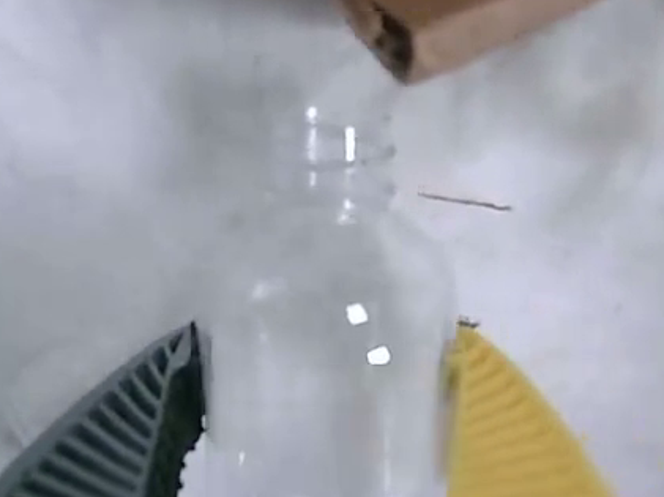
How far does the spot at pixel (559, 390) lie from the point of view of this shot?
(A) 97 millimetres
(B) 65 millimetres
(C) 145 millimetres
(C) 145 millimetres
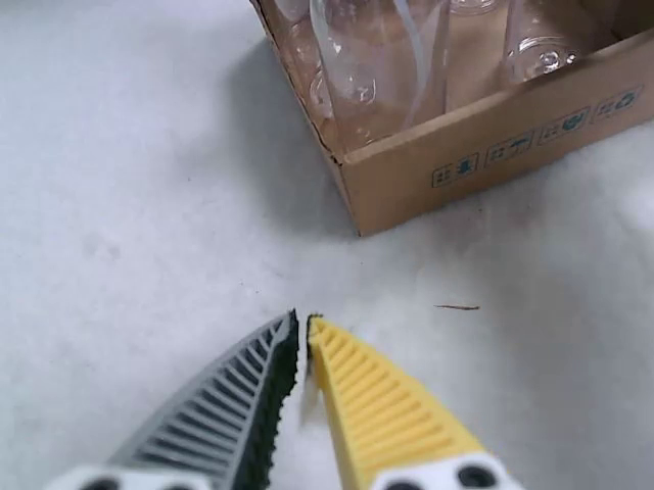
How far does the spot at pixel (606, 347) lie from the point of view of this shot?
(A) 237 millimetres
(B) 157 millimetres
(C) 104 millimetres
(B) 157 millimetres
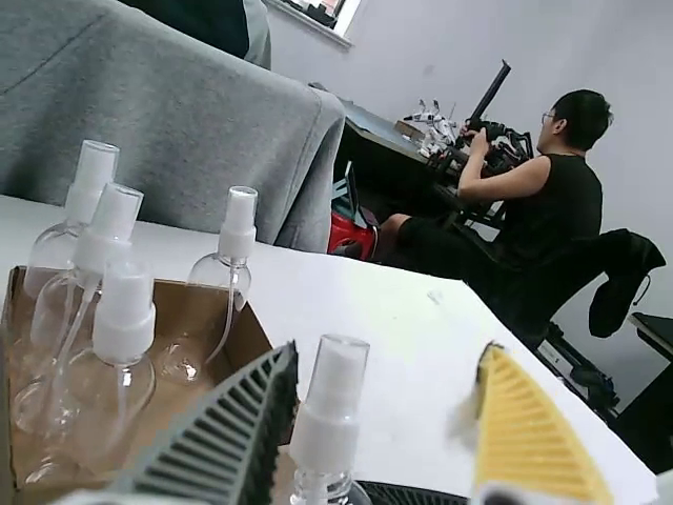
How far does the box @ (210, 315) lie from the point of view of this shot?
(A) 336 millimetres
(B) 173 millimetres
(A) 336 millimetres
